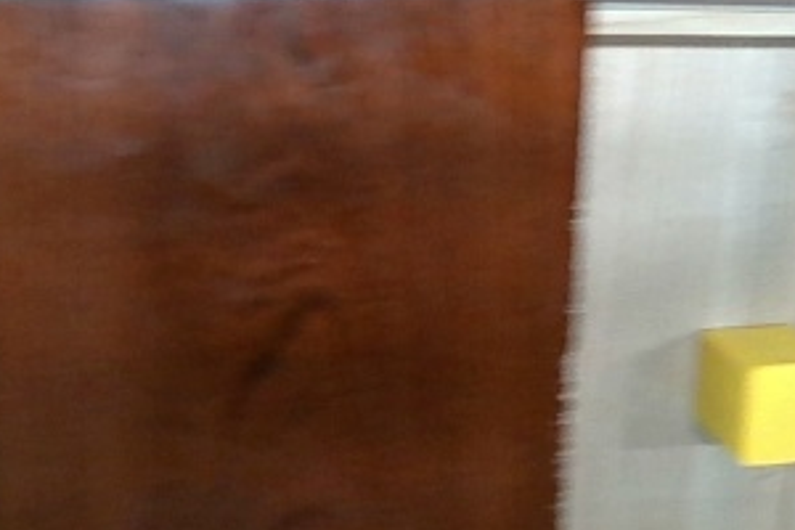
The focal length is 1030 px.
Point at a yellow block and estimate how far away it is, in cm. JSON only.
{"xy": [772, 401], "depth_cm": 46.2}
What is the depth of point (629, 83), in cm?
46.7
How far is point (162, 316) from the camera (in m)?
0.381
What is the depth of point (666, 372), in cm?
50.9
